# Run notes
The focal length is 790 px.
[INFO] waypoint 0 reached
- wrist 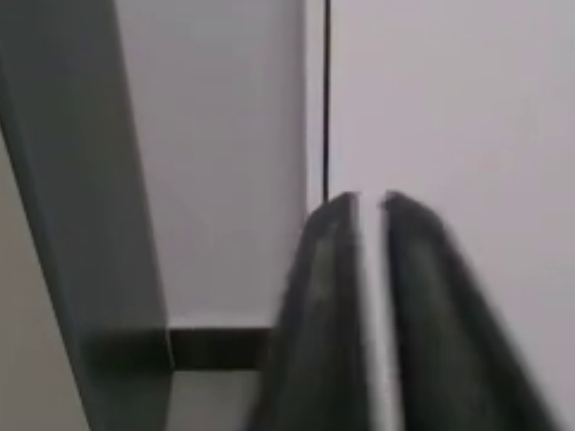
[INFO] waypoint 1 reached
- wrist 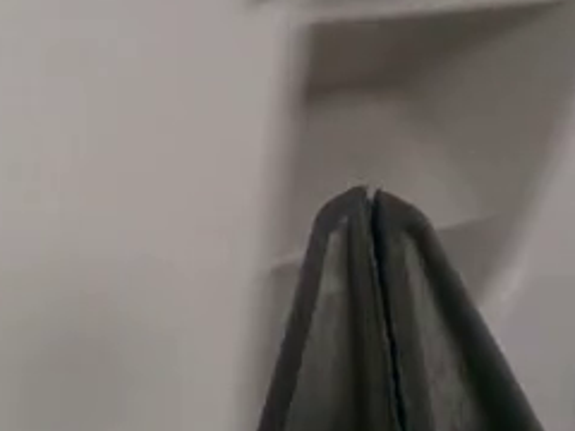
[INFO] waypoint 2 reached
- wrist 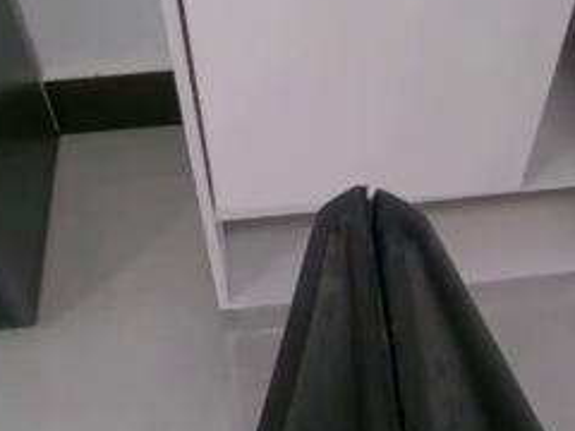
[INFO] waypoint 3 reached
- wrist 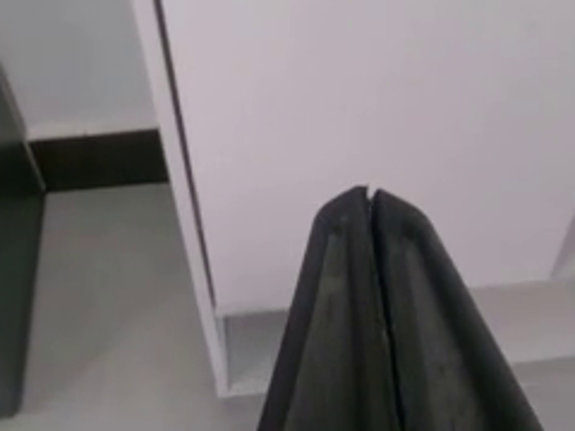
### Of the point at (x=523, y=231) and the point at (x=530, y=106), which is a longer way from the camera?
The point at (x=523, y=231) is further away.

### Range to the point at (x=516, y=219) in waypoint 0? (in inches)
Roughly 18.7 in from the viewpoint.

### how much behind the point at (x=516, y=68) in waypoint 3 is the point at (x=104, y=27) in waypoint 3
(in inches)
The gap is 10.6 in.

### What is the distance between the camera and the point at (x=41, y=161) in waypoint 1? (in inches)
Roughly 12.8 in.

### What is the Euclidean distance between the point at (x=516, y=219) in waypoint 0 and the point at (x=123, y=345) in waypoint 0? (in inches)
Close to 14.9 in.

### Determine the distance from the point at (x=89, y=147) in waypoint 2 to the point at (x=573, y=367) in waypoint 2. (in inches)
20.9 in or so.

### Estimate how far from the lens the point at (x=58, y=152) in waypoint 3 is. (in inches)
Estimated at 29.6 in.

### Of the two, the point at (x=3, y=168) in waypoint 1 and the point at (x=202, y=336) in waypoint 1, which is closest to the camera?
Pretty sure it's the point at (x=3, y=168) in waypoint 1.

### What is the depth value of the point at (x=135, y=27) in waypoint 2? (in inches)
The camera is 30.2 in from the point at (x=135, y=27) in waypoint 2.

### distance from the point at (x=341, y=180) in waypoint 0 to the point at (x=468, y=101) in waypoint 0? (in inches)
Just about 3.4 in.

